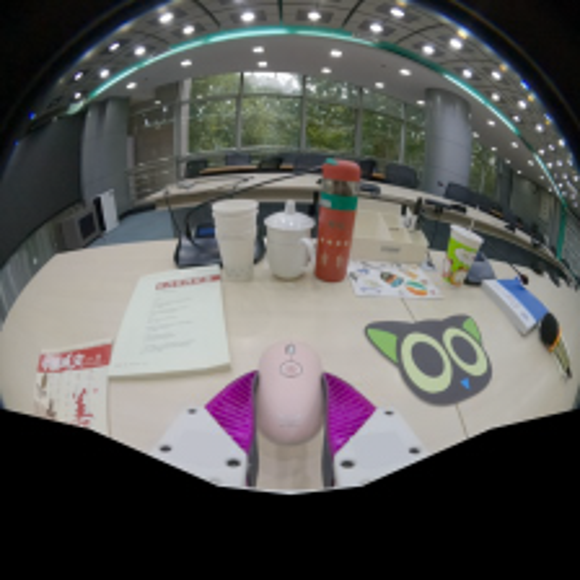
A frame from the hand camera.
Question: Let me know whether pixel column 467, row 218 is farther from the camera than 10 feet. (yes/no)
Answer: No.

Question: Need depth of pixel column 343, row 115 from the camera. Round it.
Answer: About 13 feet.

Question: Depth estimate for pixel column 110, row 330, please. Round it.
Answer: About 1 foot.

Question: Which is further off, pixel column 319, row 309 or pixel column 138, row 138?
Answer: Pixel column 138, row 138.

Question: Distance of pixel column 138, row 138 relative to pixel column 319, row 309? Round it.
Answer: About 19 feet.

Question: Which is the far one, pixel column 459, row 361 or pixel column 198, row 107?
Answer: Pixel column 198, row 107.

